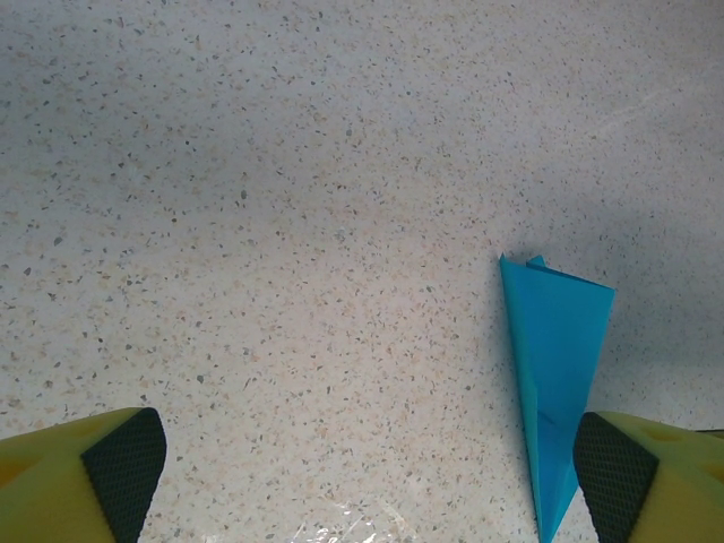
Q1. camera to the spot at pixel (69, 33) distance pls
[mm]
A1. Approximately 228 mm.

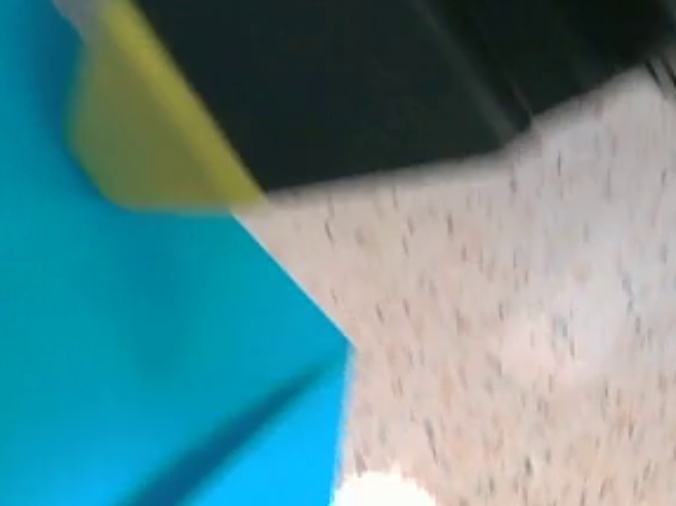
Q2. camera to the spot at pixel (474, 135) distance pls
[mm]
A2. Approximately 115 mm.

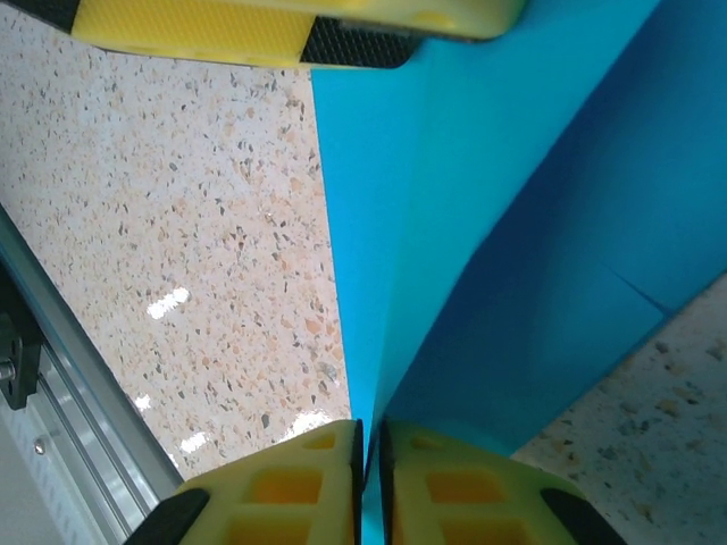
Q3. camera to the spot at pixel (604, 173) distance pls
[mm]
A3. Approximately 73 mm.

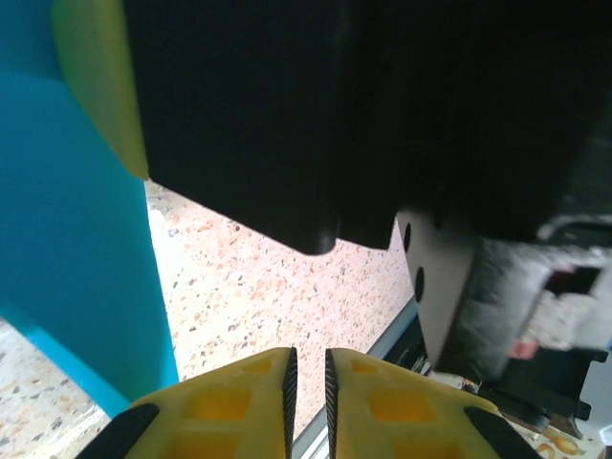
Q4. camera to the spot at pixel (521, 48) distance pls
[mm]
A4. Approximately 39 mm.

